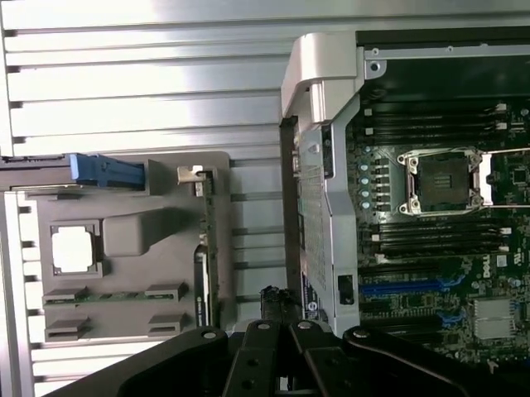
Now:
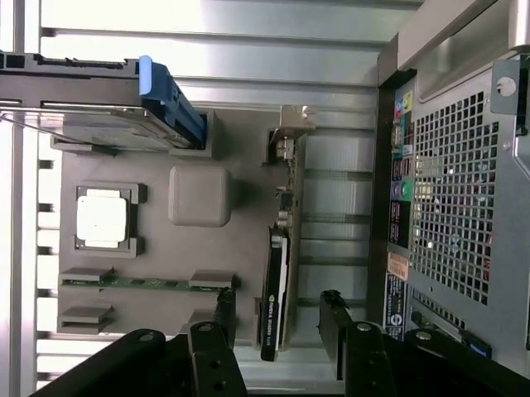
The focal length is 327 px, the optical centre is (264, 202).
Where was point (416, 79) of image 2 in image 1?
[299, 123]
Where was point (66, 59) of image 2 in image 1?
[24, 157]
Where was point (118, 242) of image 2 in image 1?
[88, 267]
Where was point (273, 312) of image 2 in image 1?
[201, 309]
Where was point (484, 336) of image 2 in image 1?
[326, 312]
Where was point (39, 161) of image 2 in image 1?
[19, 208]
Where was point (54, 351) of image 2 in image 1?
[46, 358]
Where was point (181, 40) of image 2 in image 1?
[123, 101]
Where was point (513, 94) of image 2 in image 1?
[319, 152]
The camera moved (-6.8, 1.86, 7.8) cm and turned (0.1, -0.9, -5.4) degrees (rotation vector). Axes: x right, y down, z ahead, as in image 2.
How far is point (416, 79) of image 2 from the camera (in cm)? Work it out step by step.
Same point in image 1: (299, 123)
Lens distortion: small
Without the rotation = (299, 123) rotated by (-0.1, 0.9, 5.4) degrees = (311, 127)
Shift in x = 311 - 416 = -105 px
Pixels from centre = 311 - 264 = 47 px
Depth = (focal length * move right - pixels from centre * move ahead) / shift = (327 * (-6.8) - 47 * 7.8) / (-105) = (-2223.6 - 366.6) / (-105) = -2590.2 / (-105) = 24.7 cm
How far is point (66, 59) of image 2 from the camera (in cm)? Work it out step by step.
Same point in image 1: (24, 157)
Lens distortion: small
Without the rotation = (24, 157) rotated by (-0.1, 0.9, 5.4) degrees = (37, 136)
Shift in y = 136 - 59 = 77 px
Pixels from centre = 136 - 202 = -66 px
Depth = (focal length * move down - pixels from centre * move ahead) / shift = (327 * 1.86 - (-66) * 7.8) / 77 = (608.22 - (-514.8)) / 77 = 1123.02 / 77 = 14.6 cm
